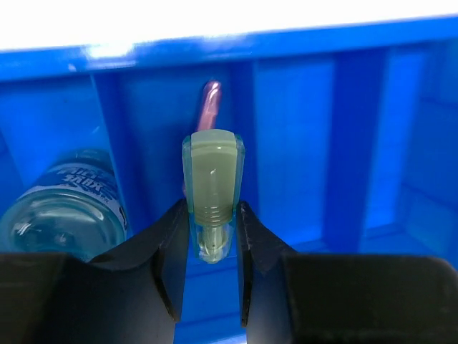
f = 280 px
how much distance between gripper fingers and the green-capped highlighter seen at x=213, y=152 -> 0.033 metres
